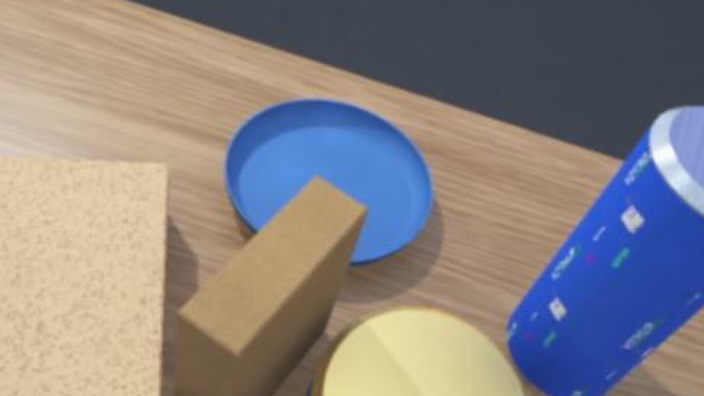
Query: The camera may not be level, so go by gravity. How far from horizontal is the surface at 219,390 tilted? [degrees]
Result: 90
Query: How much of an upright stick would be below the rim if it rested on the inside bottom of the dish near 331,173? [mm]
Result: 12
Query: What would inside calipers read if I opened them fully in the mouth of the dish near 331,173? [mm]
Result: 98
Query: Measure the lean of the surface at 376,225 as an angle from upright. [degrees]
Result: 90
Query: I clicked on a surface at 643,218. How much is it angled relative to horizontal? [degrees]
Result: 90
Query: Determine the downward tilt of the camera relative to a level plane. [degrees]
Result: 50
